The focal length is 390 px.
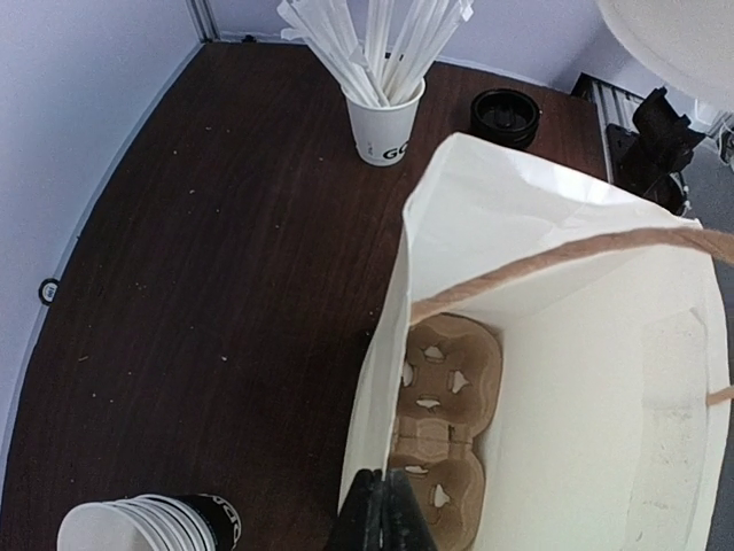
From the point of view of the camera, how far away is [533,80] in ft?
1.913

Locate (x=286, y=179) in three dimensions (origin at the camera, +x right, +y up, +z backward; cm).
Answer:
(-11.2, 13.2, -45.4)

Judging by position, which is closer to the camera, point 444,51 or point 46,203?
point 46,203

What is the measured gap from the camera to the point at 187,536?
203 mm

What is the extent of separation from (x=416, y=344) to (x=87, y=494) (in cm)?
41.1

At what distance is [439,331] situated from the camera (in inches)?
13.16

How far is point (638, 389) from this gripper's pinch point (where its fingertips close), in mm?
147

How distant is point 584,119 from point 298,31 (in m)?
0.456

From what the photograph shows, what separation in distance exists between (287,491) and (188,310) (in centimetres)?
21.9

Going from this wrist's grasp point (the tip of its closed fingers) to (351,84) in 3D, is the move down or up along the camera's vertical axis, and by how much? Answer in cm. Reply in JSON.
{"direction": "up", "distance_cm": 25.5}

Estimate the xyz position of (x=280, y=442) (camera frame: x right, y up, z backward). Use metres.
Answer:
(-0.094, -0.150, -0.346)

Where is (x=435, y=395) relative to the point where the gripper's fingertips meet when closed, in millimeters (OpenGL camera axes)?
(50, -43, -236)

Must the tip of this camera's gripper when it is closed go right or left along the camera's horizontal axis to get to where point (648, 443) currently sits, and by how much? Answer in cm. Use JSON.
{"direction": "right", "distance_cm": 12.8}

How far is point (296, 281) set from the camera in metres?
0.405

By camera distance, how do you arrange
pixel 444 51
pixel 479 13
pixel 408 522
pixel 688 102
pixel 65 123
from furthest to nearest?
pixel 444 51
pixel 479 13
pixel 65 123
pixel 688 102
pixel 408 522

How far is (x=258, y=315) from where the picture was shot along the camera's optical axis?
39.2 centimetres

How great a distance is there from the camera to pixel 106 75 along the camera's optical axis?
416mm

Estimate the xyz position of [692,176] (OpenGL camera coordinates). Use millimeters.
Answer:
(520, 183, -473)

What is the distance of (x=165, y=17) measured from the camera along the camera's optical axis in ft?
1.592

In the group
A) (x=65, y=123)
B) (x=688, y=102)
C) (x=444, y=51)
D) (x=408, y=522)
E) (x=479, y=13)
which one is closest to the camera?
(x=408, y=522)

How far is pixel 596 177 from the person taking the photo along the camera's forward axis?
46.4cm

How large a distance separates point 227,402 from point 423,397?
0.639ft

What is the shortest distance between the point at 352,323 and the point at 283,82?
0.392 metres

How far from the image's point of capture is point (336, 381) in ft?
1.208

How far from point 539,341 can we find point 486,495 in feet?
0.446

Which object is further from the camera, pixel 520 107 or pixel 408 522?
pixel 520 107
